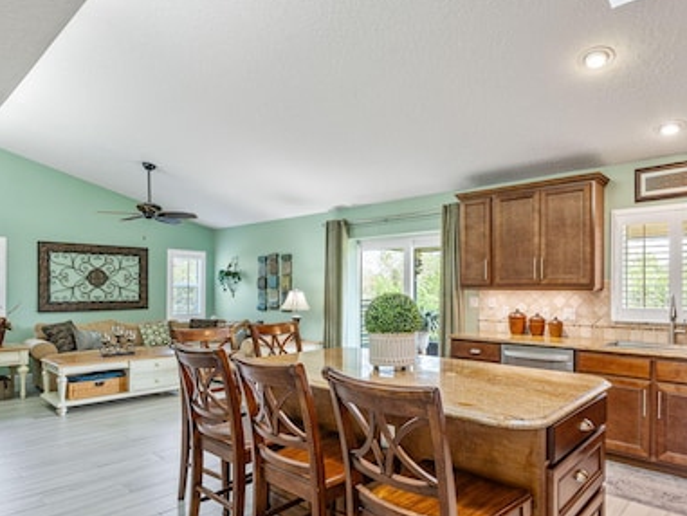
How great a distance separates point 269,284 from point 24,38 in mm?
5832

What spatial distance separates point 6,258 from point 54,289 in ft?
2.40

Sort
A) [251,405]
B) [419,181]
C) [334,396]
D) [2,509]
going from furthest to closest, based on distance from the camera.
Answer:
1. [419,181]
2. [2,509]
3. [251,405]
4. [334,396]

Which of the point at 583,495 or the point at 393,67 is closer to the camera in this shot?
the point at 583,495

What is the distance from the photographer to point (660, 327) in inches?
145

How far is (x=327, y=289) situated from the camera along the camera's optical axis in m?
6.53

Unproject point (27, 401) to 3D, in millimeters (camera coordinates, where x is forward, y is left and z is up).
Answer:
(5827, 3827, -1771)

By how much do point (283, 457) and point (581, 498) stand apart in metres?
1.25

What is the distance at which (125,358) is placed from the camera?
18.9 feet

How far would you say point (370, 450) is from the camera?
5.28ft

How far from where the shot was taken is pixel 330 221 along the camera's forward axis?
655cm

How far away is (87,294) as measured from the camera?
7615 millimetres

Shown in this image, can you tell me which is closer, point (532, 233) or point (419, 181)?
point (532, 233)

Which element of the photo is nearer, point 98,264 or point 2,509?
point 2,509

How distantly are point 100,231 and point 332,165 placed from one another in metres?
4.74

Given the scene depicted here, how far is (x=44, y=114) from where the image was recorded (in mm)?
5519

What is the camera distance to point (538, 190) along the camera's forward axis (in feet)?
13.5

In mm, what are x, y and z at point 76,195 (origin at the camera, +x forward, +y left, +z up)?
(7635, 4145, 944)

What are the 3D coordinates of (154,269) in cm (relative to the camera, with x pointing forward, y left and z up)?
(837, 328, -23)

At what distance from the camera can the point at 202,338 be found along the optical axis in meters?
3.92

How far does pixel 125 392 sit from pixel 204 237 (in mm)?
3908

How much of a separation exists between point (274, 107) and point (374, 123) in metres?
0.86

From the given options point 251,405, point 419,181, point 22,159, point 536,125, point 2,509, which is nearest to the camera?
point 251,405
